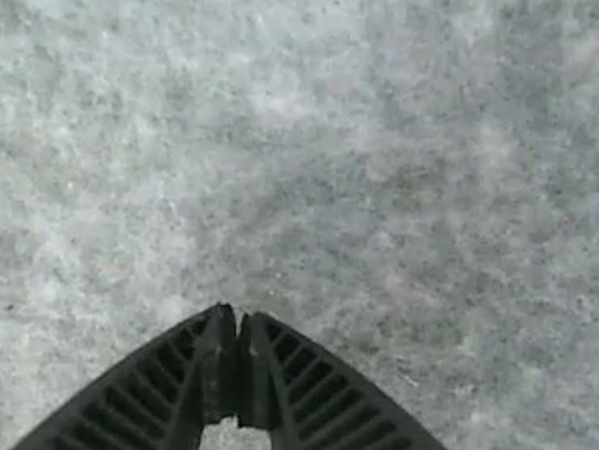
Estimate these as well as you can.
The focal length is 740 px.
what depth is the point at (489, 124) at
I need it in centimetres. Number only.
14.0
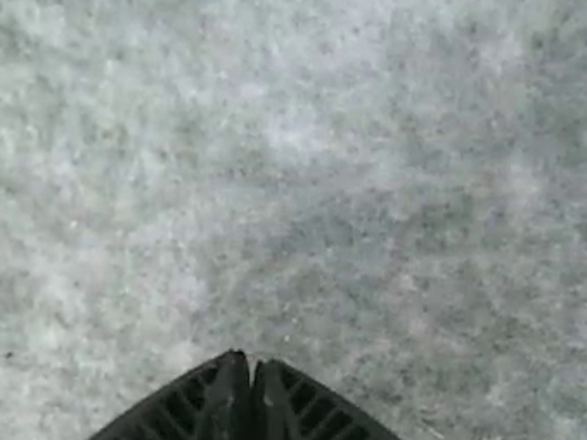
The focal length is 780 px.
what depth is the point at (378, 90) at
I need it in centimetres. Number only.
13.7
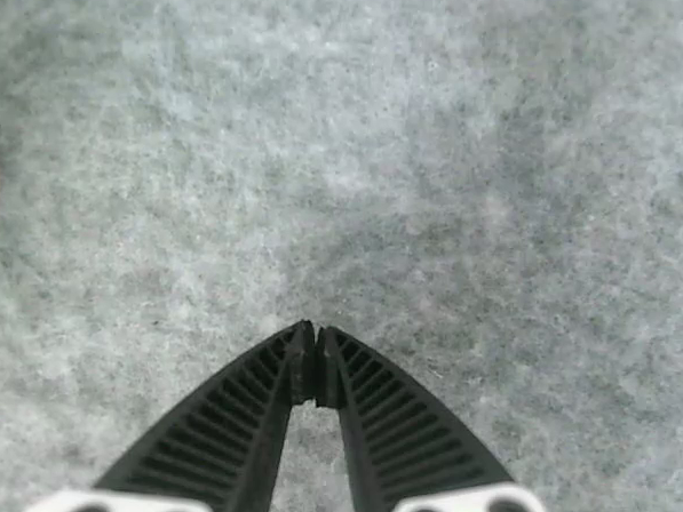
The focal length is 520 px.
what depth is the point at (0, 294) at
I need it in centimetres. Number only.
13.7
